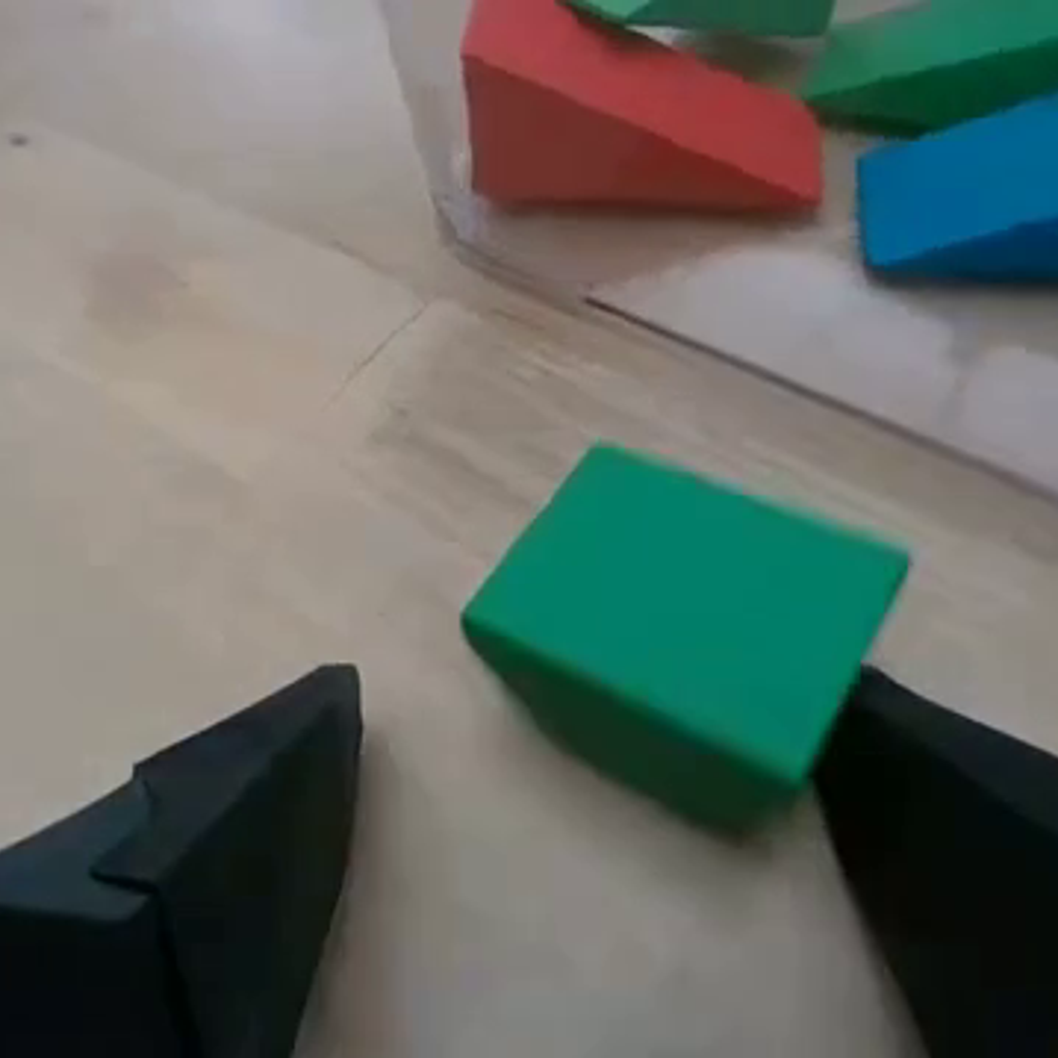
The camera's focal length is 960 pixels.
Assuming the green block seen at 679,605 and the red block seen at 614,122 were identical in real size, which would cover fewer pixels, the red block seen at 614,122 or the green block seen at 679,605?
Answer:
the red block
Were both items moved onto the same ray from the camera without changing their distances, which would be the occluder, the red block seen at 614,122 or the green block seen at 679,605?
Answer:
the green block
